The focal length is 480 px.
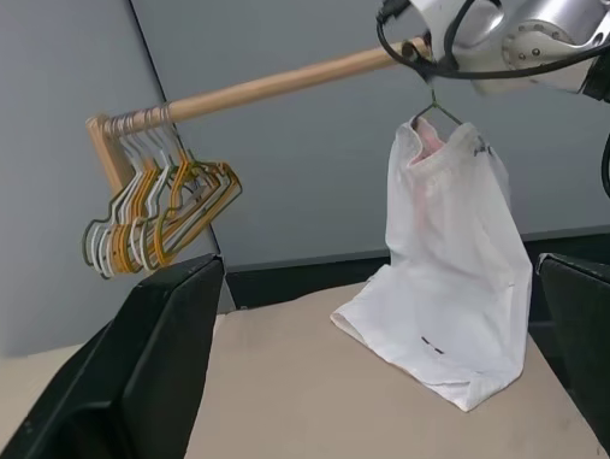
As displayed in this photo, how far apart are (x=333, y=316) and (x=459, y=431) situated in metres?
0.269

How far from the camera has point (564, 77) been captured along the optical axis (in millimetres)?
317

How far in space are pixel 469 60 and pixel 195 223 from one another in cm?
47.1

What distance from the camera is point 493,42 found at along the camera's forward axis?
0.332 metres

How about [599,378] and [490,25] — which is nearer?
[599,378]

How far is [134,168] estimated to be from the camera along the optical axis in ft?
2.346

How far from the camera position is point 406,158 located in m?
0.604

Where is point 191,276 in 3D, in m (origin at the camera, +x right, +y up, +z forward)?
(-0.020, -0.008, 0.086)

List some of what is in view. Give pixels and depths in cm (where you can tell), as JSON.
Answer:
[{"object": "shorts", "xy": [451, 268], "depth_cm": 59.8}, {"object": "wire hanger", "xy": [433, 106]}, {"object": "wooden rail", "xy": [301, 76], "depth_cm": 63.4}]

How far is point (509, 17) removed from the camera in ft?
1.073

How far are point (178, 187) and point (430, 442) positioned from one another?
0.470m

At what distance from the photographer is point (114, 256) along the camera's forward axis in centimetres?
61.9

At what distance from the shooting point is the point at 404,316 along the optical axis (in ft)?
1.912

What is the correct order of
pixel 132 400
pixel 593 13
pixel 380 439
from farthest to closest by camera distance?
pixel 380 439
pixel 593 13
pixel 132 400

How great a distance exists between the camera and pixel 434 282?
2.017ft

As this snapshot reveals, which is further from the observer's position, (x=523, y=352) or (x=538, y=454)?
(x=523, y=352)

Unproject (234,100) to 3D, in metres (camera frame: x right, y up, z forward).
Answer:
(-0.098, 0.179, 0.671)

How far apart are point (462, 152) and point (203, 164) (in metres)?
0.421
